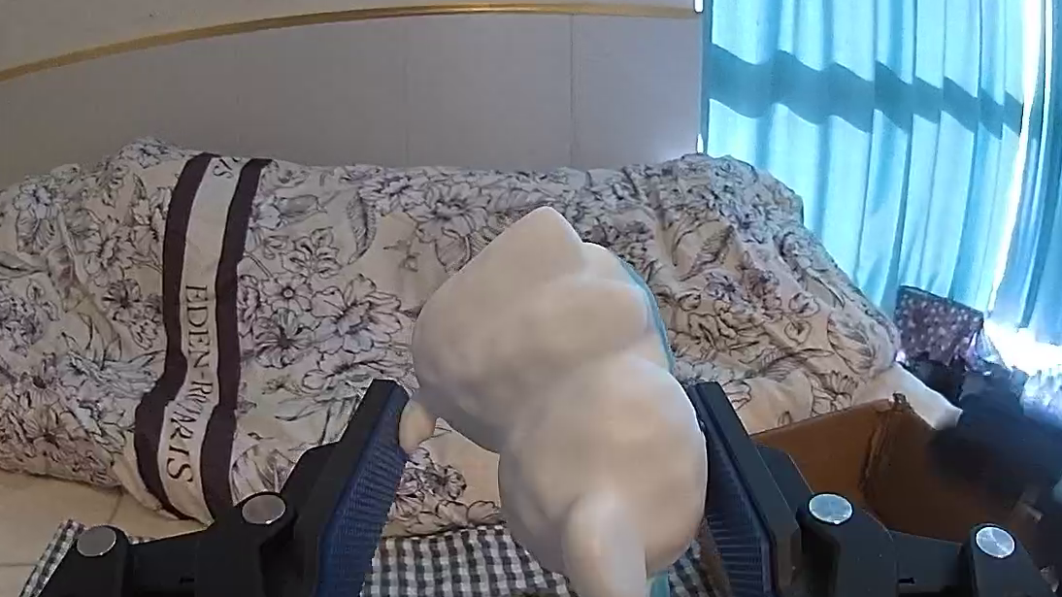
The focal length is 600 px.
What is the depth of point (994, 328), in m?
1.950
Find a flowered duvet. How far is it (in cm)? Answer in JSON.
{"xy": [159, 322], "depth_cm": 75.5}
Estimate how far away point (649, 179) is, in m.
1.024
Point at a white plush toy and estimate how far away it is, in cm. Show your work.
Pixel: (543, 357)
Endpoints: (502, 509), (662, 324)
Size in the image = √((662 - 502)² + (509 - 324)²) = 245 px
Actual size ≈ 4.0 cm
Distance from the camera = focal length · actual size / size in the image = 600 · 4.0 / 245 = 9.8 cm
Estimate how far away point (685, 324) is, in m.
0.791
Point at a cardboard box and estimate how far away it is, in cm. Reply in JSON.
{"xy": [866, 454], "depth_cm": 55.1}
